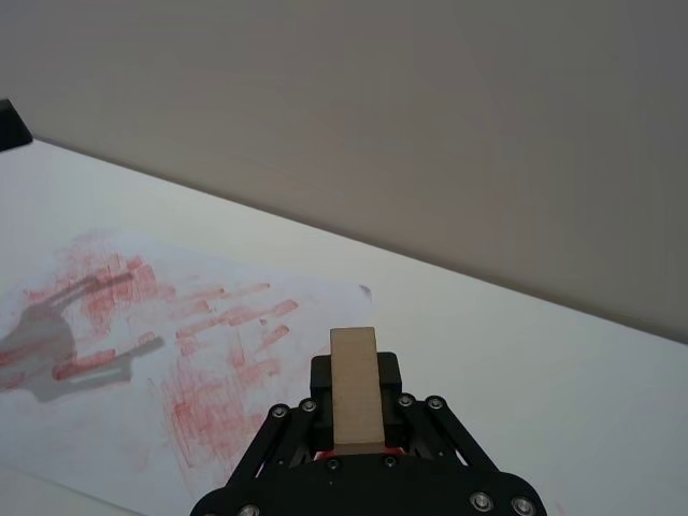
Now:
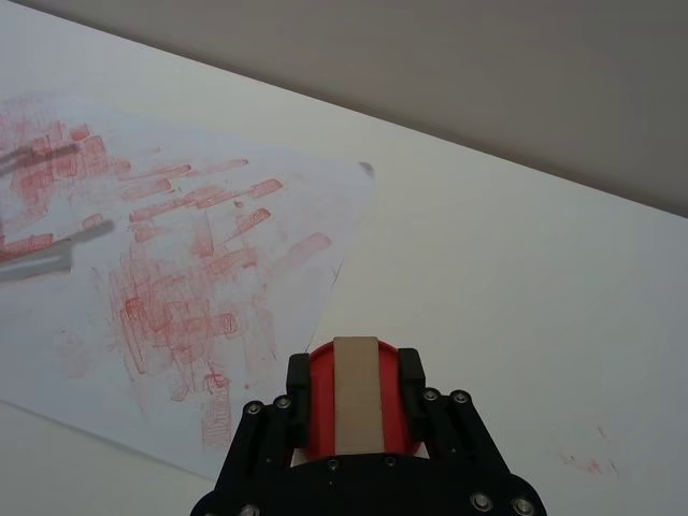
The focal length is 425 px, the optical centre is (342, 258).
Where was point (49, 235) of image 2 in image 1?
[112, 351]
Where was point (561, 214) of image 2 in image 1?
[522, 325]
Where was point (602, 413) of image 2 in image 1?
[564, 494]
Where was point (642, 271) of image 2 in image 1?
[589, 371]
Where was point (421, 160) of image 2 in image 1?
[409, 282]
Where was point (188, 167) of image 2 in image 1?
[222, 290]
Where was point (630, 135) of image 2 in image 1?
[567, 264]
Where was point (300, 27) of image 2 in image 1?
[311, 180]
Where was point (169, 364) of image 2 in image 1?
[212, 459]
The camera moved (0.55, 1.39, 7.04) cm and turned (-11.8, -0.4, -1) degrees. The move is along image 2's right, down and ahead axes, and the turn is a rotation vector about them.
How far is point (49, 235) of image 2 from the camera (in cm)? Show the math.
Match in image 1: (112, 351)
Lens distortion: small
Corrected for the turn = (112, 351) rotated by (11.8, 0.4, 1) degrees = (120, 258)
Shift in x = 120 - 49 = 71 px
Pixels from centre = 120 - 342 = -222 px
Depth = (focal length × move right - pixels from centre × move ahead) / shift = (425 × 0.55 - (-222) × 7.04) / 71 = (233.75 - (-1562.88)) / 71 = 1796.63 / 71 = 25.3 cm
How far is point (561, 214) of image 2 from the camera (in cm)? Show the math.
Match in image 1: (522, 325)
Lens distortion: small
Corrected for the turn = (522, 325) rotated by (11.8, 0.4, 1) degrees = (523, 240)
Shift in x = 523 - 561 = -38 px
Pixels from centre = 523 - 342 = 181 px
Depth = (focal length × move right - pixels from centre × move ahead) / shift = (425 × 0.55 - 181 × 7.04) / (-38) = (233.75 - 1274.24) / (-38) = -1040.49 / (-38) = 27.4 cm
